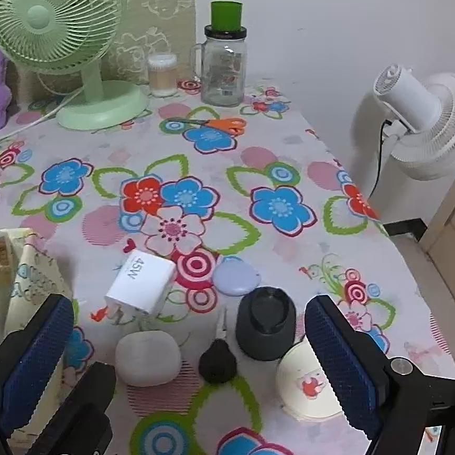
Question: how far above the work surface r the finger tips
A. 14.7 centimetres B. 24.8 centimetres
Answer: A. 14.7 centimetres

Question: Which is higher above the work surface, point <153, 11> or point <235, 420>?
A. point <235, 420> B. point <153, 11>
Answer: B. point <153, 11>

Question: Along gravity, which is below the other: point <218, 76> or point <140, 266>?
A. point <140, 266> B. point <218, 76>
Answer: A. point <140, 266>

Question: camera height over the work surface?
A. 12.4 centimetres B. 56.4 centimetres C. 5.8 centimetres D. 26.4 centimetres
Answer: D. 26.4 centimetres

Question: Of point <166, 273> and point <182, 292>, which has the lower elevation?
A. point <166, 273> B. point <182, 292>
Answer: B. point <182, 292>

